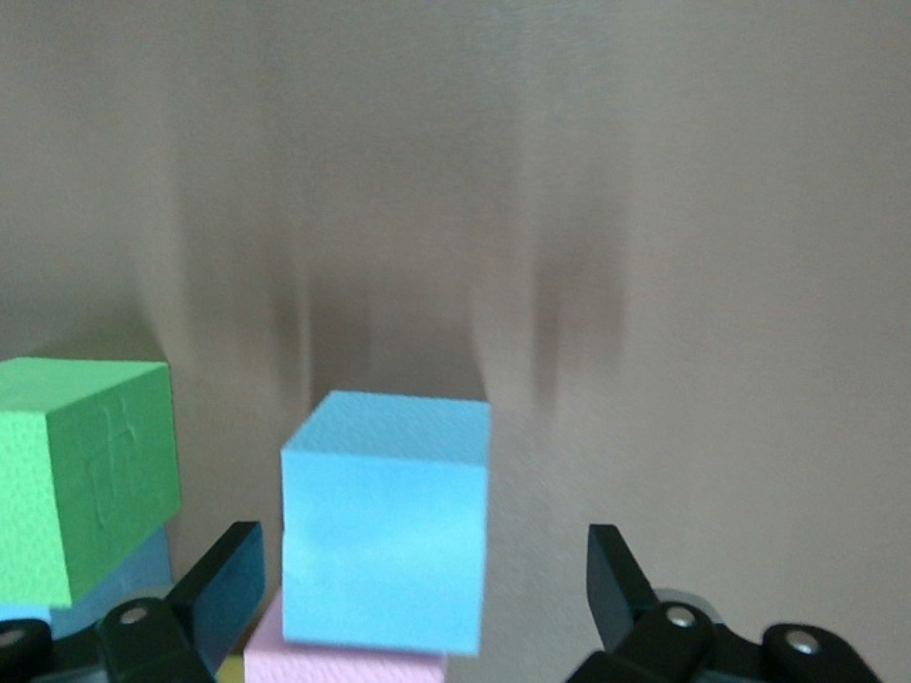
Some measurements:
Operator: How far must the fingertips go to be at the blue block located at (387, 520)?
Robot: 24 mm from the fingertips.
